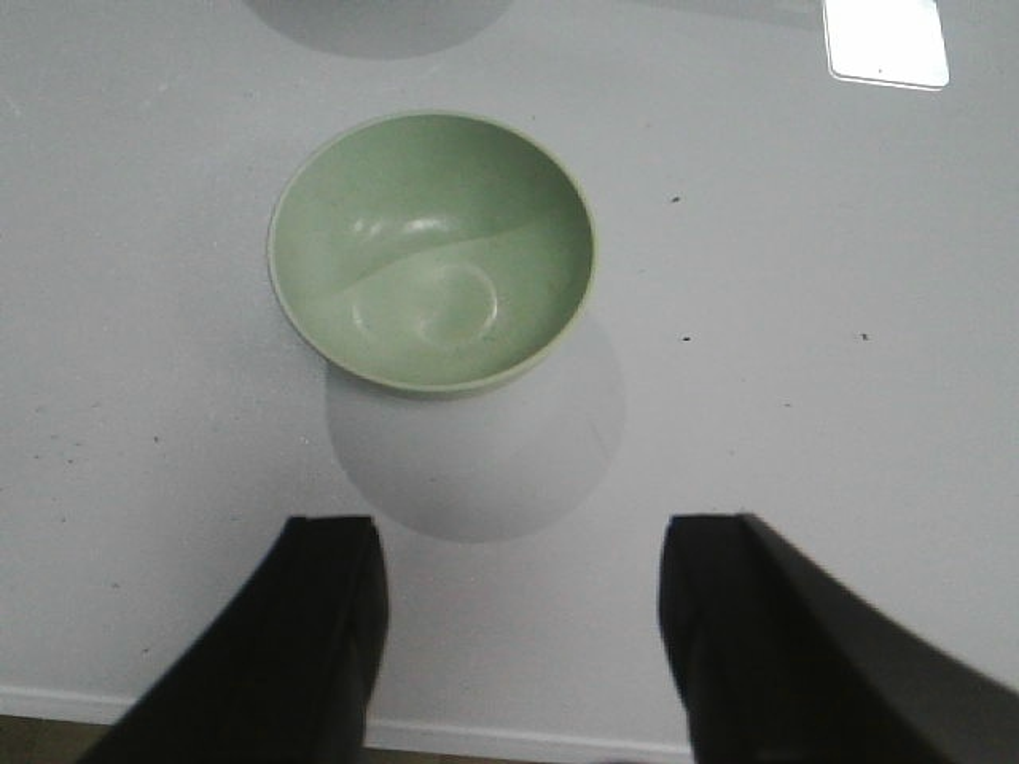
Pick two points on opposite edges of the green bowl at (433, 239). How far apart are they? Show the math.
Real size ≈ 13.4 cm
Opposite edges: (269, 253), (593, 253)
Apparent size = 593 - 269 = 324 px
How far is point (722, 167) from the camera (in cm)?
42.2
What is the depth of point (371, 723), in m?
0.301
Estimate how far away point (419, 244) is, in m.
0.390
